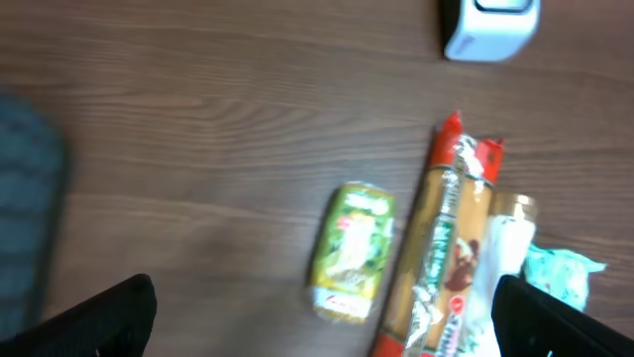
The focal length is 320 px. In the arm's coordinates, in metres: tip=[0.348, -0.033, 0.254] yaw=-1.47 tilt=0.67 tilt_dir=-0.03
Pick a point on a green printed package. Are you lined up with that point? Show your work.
Green printed package: pixel (355, 239)
Where the gripper would land if it went straight down: (291, 259)
Gap right in the picture ≈ 0.063 m
Gap up in the picture ≈ 0.022 m
Picture right, in the arm's axes = (cos(yaw), sin(yaw)) = (cos(-1.47), sin(-1.47)) = (0.101, -0.995)
Picture up, in the arm's axes = (-sin(yaw), cos(yaw)) = (0.995, 0.101)
Move = gap right × picture right + gap up × picture up = 0.063 × (0.101, -0.995) + 0.022 × (0.995, 0.101) = (0.028, -0.060) m
Goal = tip + move = (0.348, -0.033) + (0.028, -0.060) = (0.376, -0.093) m
Distance to move = √(0.028² + (-0.060)²) = 0.066 m
Lined up (within 0.02 m)? 0.066 ≥ 0.02, so no
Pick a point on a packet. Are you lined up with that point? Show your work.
Packet: pixel (421, 323)
Where the gripper would land if it went straight down: (291, 259)
Gap right in the picture ≈ 0.125 m
Gap up in the picture ≈ -0.058 m
Picture right, in the arm's axes = (cos(yaw), sin(yaw)) = (cos(-1.47), sin(-1.47)) = (0.101, -0.995)
Picture up, in the arm's axes = (-sin(yaw), cos(yaw)) = (0.995, 0.101)
Move = gap right × picture right + gap up × picture up = 0.125 × (0.101, -0.995) + (-0.058) × (0.995, 0.101) = (-0.045, -0.130) m
Goal = tip + move = (0.348, -0.033) + (-0.045, -0.130) = (0.303, -0.163) m
Distance to move = √((-0.045)² + (-0.130)²) = 0.138 m
Lined up (within 0.02 m)? 0.138 ≥ 0.02, so no
